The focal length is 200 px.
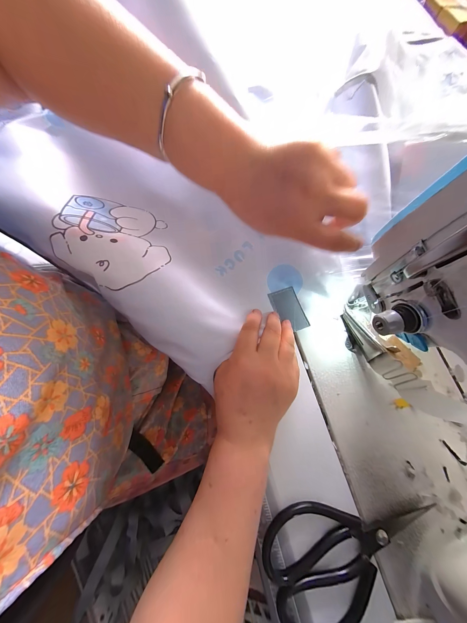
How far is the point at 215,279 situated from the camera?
26.4cm

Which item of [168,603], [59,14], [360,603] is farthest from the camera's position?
[360,603]

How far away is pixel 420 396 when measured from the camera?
0.769 ft

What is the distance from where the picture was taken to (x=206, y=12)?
0.58m

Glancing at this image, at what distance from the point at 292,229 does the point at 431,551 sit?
1.166 feet

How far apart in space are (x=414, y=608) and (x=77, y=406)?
1.260 ft

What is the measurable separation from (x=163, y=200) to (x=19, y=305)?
8.32 inches

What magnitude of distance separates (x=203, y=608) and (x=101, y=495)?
0.400ft

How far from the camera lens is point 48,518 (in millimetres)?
148

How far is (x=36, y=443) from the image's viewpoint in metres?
0.15

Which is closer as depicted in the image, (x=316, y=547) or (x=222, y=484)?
(x=222, y=484)

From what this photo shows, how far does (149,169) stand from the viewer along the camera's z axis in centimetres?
31.3

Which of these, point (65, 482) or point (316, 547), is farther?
point (316, 547)

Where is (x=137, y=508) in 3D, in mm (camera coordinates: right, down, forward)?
(-209, 429, 442)

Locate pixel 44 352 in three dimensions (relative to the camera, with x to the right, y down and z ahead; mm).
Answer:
(-153, 33, 165)

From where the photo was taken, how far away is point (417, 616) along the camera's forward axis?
199 millimetres

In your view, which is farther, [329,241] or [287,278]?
[287,278]

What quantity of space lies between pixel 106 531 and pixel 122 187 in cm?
66.5

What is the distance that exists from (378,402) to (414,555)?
149 millimetres

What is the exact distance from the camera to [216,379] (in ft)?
0.71

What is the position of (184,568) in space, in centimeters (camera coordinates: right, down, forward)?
(-4.2, 22.0, 17.4)

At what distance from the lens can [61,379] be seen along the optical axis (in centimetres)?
17.5

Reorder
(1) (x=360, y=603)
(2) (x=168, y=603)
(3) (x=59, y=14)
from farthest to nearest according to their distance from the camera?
(1) (x=360, y=603)
(2) (x=168, y=603)
(3) (x=59, y=14)
